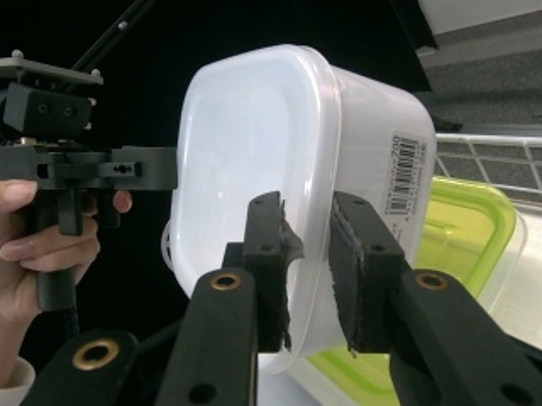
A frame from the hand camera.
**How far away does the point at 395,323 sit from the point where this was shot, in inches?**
Seen from the camera, the point at 395,323 lies at a depth of 2.9 in.

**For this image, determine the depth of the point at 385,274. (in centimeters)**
The point at 385,274 has a depth from the camera of 7.5 cm.

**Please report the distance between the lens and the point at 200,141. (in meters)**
In camera coordinates, the point at 200,141 has a depth of 0.185 m.

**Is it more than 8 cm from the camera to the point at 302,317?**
Yes

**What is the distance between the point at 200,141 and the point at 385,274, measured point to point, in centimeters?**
The point at 200,141 and the point at 385,274 sit about 13.3 cm from each other.

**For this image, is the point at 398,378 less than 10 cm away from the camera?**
Yes

